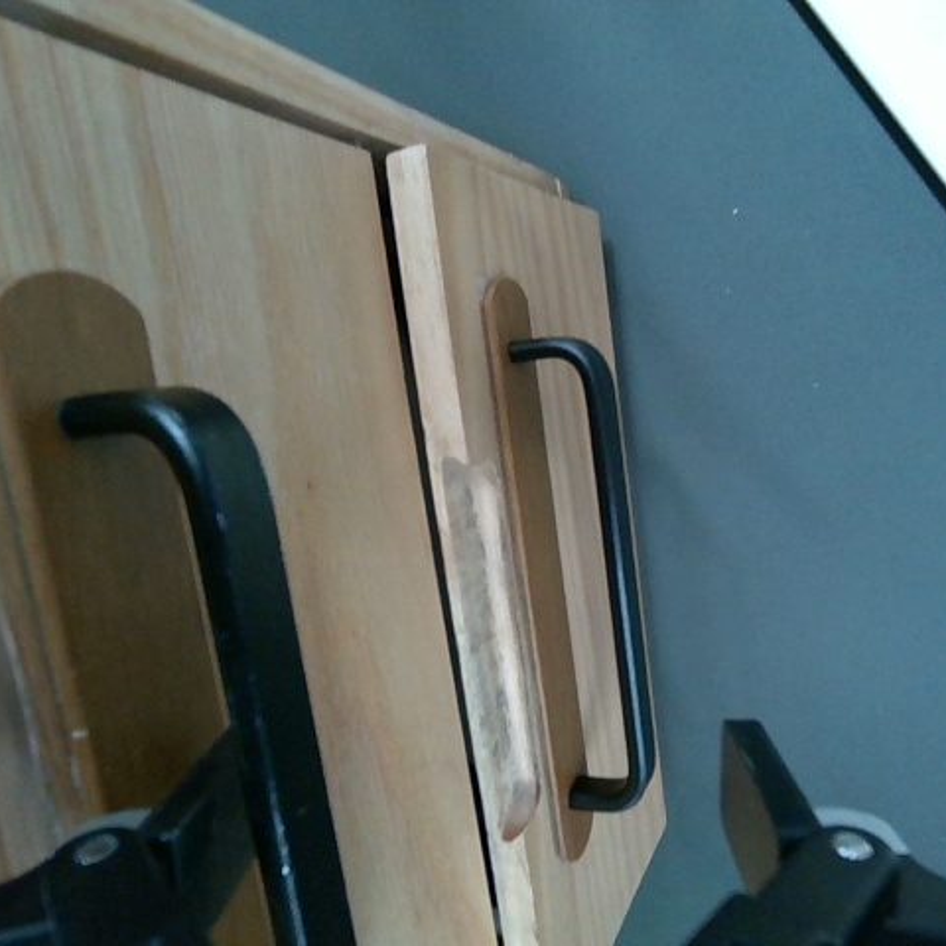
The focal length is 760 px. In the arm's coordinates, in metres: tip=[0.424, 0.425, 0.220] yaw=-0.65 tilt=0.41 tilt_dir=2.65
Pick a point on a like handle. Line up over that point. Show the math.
Like handle: pixel (611, 572)
Where the gripper would land: (715, 492)
Gap right in the picture ≈ -0.009 m
Gap up in the picture ≈ -0.001 m
Picture right, in the arm's axes = (cos(yaw), sin(yaw)) = (cos(-0.65), sin(-0.65)) = (0.796, -0.605)
Picture up, in the arm's axes = (-sin(yaw), cos(yaw)) = (0.605, 0.796)
Move = gap right × picture right + gap up × picture up = -0.009 × (0.796, -0.605) + (-0.001) × (0.605, 0.796) = (-0.008, 0.005) m
Target = tip + move = (0.424, 0.425) + (-0.008, 0.005) = (0.416, 0.430) m
Distance to move = √((-0.008)² + 0.005²) = 0.009 m
Lined up already (within 0.02 m)? 0.009 < 0.02, so yes
